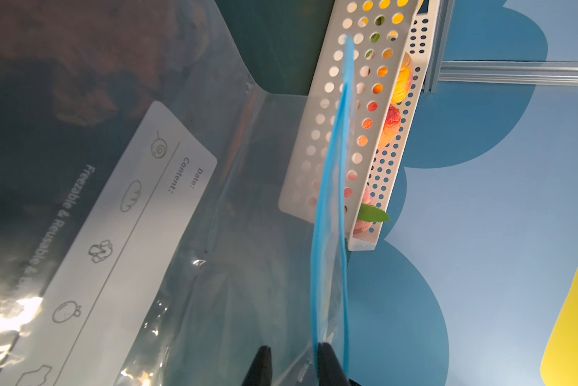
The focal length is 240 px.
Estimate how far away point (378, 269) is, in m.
0.691
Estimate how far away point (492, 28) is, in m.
0.495
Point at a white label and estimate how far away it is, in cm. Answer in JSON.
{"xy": [72, 348], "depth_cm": 10.5}
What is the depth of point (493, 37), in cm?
51.1
